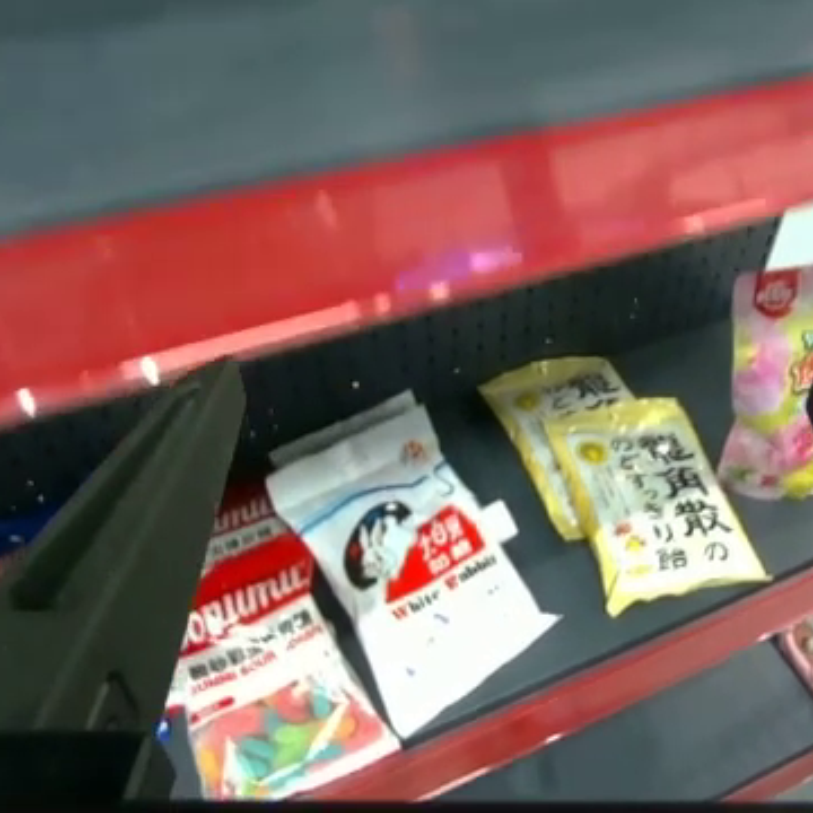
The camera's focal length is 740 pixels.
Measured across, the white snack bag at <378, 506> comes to 122mm.
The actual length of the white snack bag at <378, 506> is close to 212mm.
